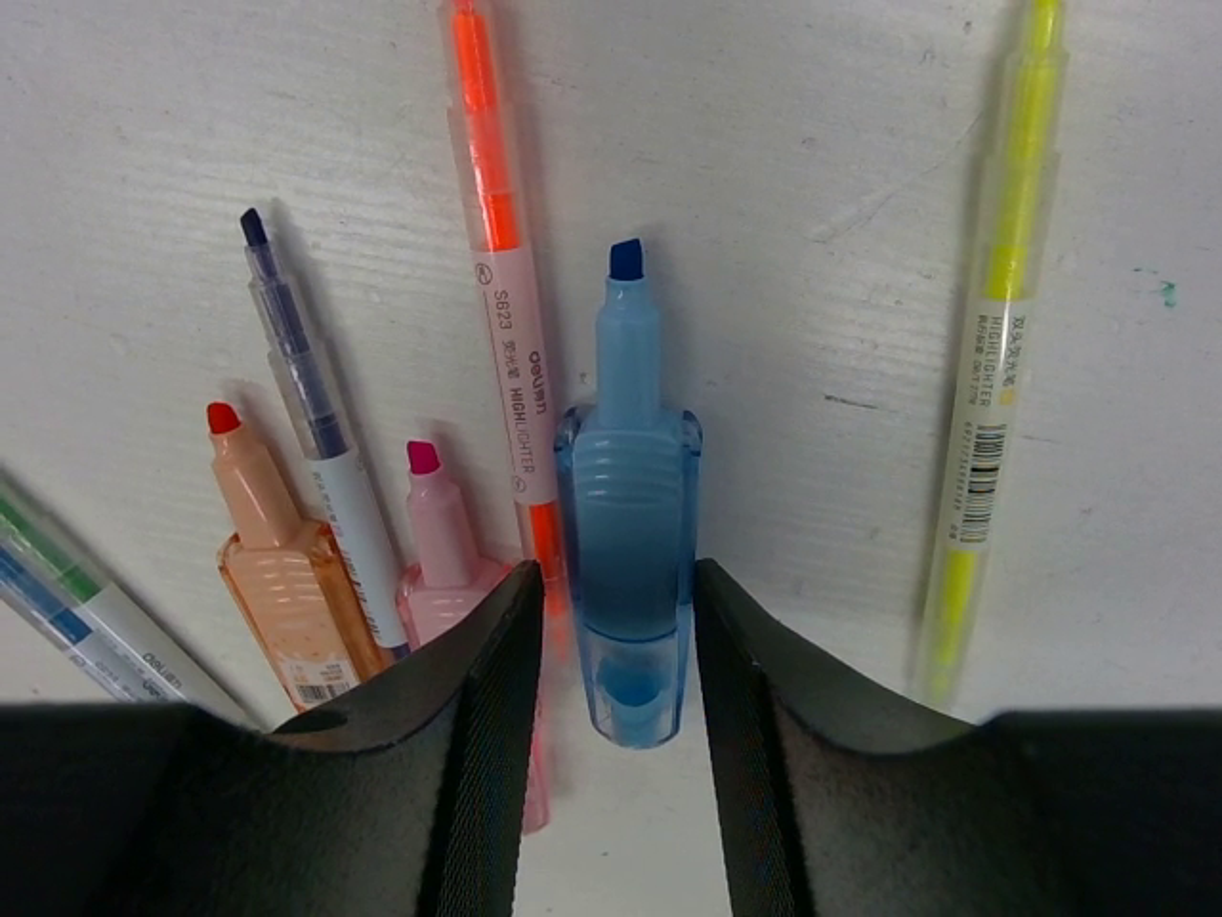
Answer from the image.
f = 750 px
Edge to edge, the blue marker spans 2.4 centimeters.
Looking through the camera, the table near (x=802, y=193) is about 11.8 centimeters away.
Measured in 3D, the distance from the table to the blue marker near (x=627, y=476) is 5.4 centimeters.
